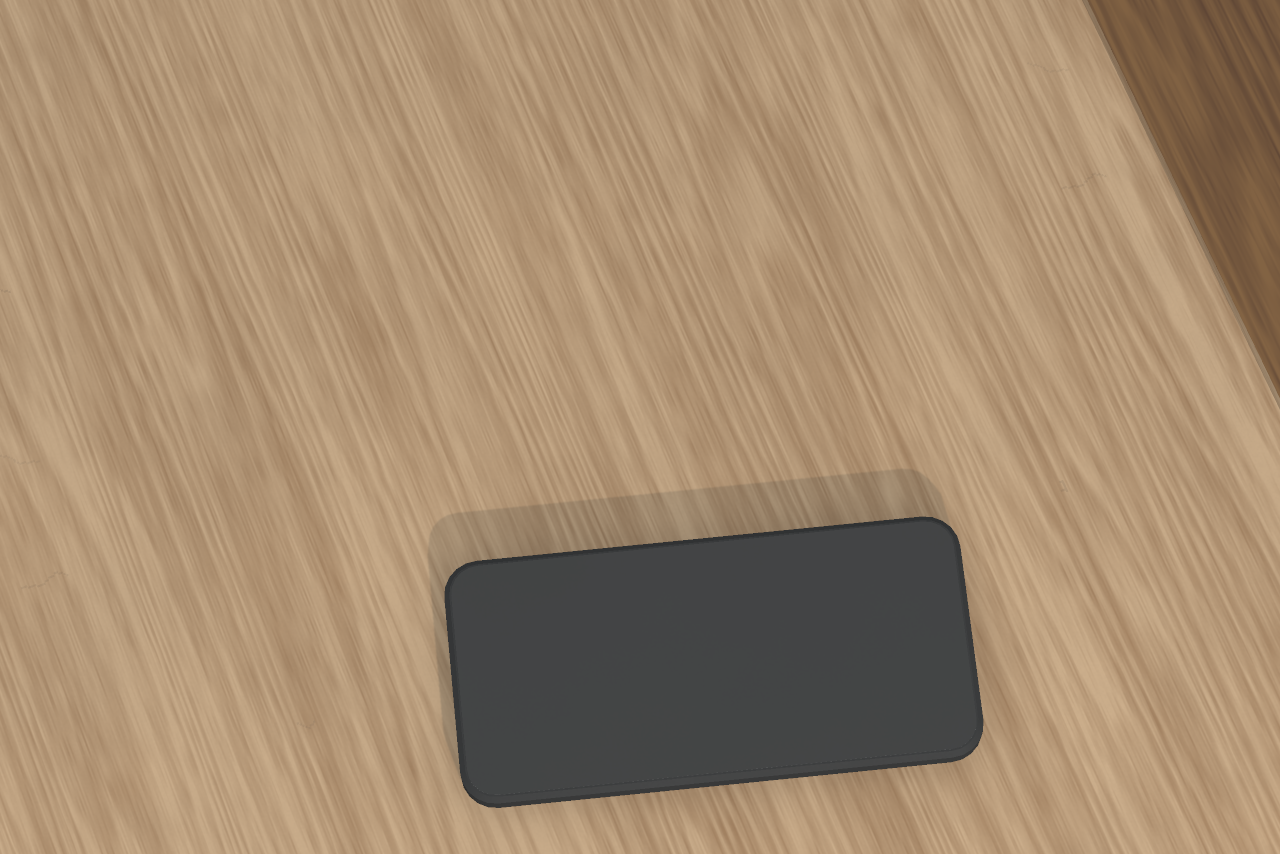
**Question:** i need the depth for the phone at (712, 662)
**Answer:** About 115.5 cm.

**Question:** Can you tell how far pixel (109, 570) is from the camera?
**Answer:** About 117.4 cm.

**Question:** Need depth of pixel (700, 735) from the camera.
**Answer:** About 114.9 cm.

